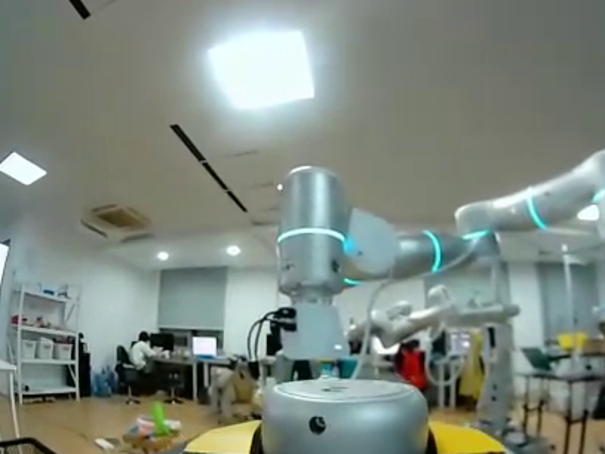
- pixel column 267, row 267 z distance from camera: 521 cm
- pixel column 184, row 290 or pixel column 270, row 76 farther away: Pixel column 184, row 290
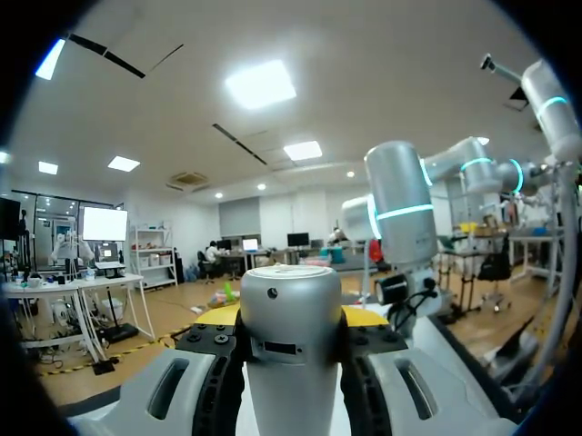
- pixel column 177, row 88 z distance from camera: 138 cm
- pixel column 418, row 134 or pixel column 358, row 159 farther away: Pixel column 358, row 159
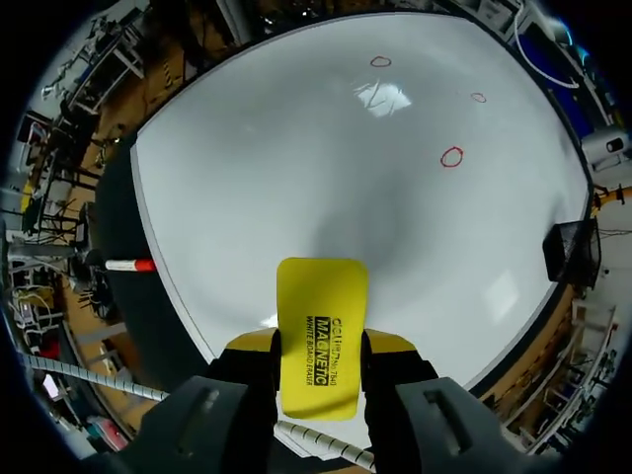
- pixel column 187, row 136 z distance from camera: 20 cm
